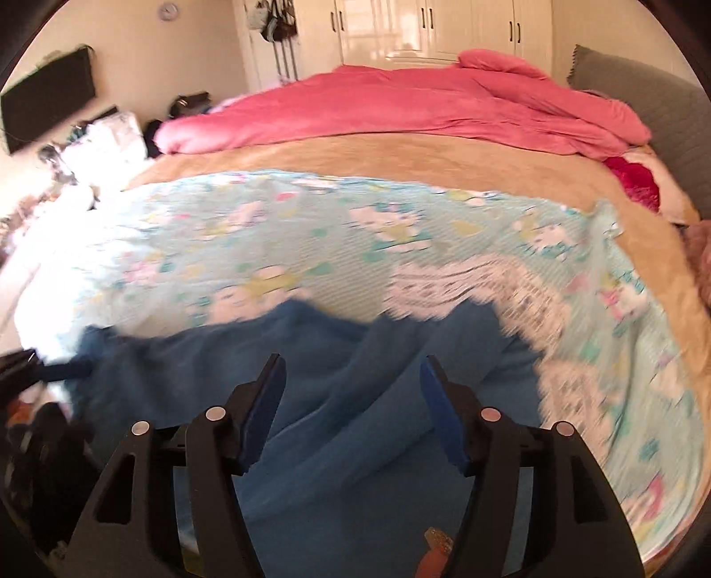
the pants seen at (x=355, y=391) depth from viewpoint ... 17.7 centimeters.
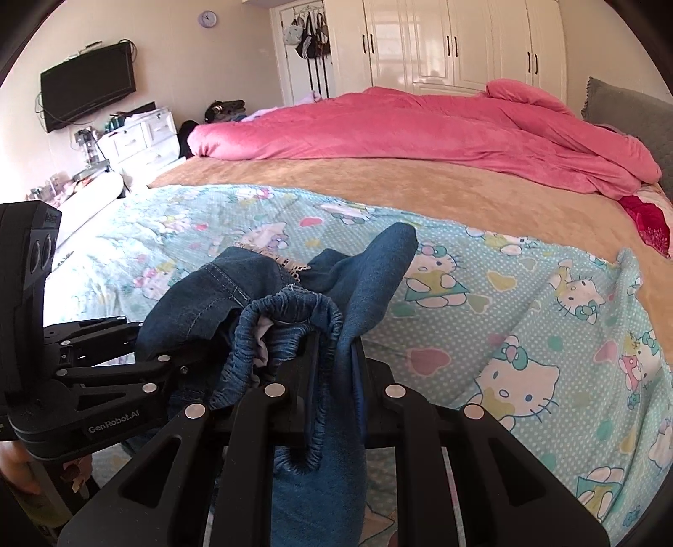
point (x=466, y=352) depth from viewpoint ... 19.9 centimeters.
